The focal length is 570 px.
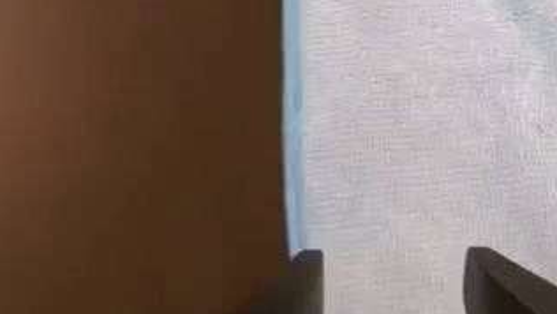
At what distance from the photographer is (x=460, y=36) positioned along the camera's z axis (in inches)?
6.94

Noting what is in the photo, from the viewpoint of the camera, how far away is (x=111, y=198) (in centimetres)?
18.4

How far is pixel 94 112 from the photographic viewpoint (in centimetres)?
19.5

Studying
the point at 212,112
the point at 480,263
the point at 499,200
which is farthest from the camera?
the point at 212,112

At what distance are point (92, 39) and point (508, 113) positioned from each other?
0.462 feet

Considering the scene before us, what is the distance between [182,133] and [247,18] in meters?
0.044

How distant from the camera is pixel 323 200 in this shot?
169 millimetres

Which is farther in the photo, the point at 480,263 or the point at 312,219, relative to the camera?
the point at 312,219

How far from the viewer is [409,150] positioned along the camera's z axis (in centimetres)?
16.8

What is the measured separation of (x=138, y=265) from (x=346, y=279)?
63 millimetres

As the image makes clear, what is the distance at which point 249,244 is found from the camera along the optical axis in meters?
0.169

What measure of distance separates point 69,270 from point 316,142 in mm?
85

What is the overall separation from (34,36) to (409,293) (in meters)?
0.156

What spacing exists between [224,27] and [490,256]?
0.128 metres

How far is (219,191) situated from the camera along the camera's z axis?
0.177m

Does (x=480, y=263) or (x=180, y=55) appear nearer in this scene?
(x=480, y=263)

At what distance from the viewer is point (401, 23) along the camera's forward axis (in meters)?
0.182

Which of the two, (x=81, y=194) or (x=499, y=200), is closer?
(x=499, y=200)

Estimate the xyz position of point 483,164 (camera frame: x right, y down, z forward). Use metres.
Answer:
(0.060, 0.002, 0.162)

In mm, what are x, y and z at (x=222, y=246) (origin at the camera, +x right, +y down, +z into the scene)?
(-16, 26, 171)

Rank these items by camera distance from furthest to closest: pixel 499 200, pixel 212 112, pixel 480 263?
pixel 212 112 > pixel 499 200 > pixel 480 263

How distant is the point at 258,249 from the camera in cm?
16.8

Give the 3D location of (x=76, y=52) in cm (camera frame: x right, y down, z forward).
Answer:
(-6.9, -3.6, 20.4)
